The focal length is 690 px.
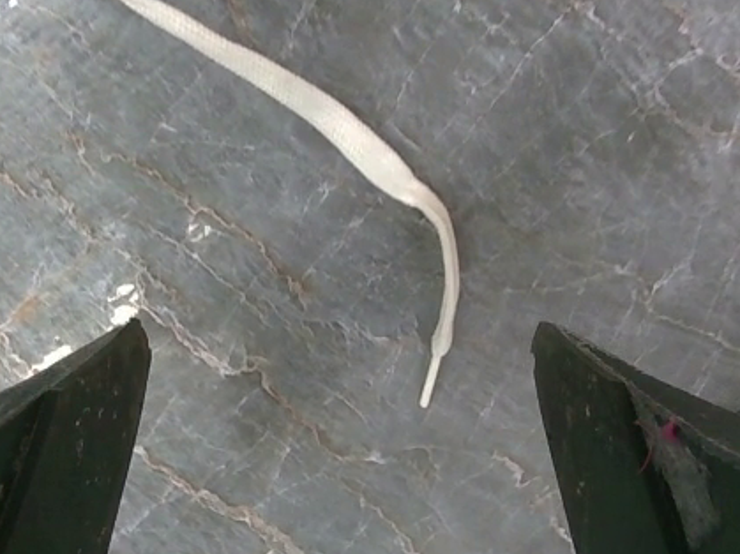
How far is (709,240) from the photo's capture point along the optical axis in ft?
0.661

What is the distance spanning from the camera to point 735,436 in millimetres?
89

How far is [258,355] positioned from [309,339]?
0.59 inches

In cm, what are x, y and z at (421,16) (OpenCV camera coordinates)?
(1.3, -6.6, 17.3)

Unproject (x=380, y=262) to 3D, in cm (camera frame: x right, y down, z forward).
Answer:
(0.3, -0.4, 19.1)

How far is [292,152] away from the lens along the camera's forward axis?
179 millimetres

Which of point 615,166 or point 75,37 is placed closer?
point 75,37

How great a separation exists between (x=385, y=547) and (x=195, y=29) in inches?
6.40

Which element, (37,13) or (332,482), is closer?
(37,13)

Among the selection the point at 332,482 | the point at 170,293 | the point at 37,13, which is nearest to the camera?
the point at 37,13

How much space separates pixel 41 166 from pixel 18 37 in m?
0.032

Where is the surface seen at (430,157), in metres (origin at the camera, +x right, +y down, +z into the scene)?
(0.016, -0.032, 0.184)

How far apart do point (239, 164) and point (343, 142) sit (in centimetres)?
2.8

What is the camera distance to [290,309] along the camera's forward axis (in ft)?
0.629

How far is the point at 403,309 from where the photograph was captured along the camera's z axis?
0.643 feet

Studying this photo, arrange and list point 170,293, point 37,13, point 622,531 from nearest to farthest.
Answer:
point 622,531
point 37,13
point 170,293

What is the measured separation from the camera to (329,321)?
0.194 m

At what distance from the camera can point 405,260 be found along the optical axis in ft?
0.629

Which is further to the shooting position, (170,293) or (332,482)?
(332,482)

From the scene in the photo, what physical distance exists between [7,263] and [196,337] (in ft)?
0.174

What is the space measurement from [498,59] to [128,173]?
10.1 centimetres

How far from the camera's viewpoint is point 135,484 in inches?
7.95

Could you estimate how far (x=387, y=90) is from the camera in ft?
0.581
